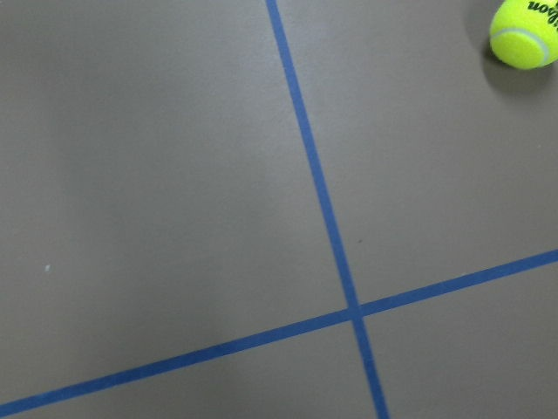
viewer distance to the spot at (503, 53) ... 0.364 meters
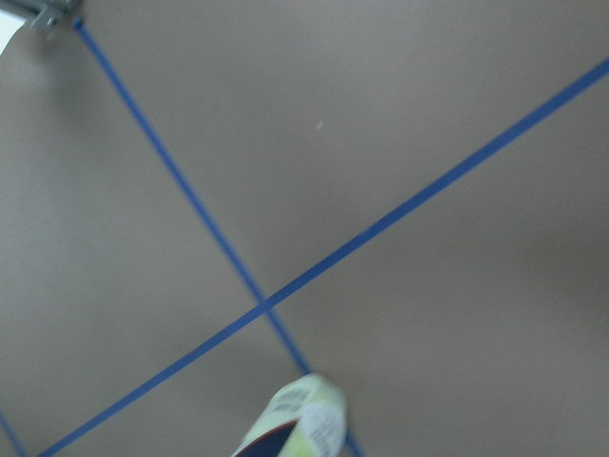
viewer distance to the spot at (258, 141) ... 0.417 meters
